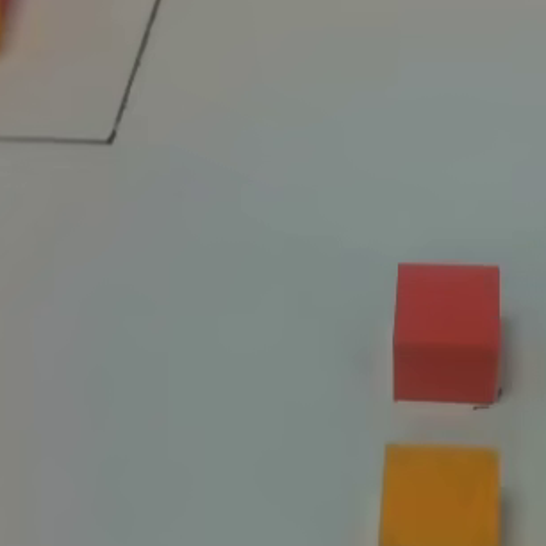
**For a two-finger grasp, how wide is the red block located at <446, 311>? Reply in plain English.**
Around 1.6 in across.

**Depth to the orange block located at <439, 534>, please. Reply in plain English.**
14.4 in, roughly.

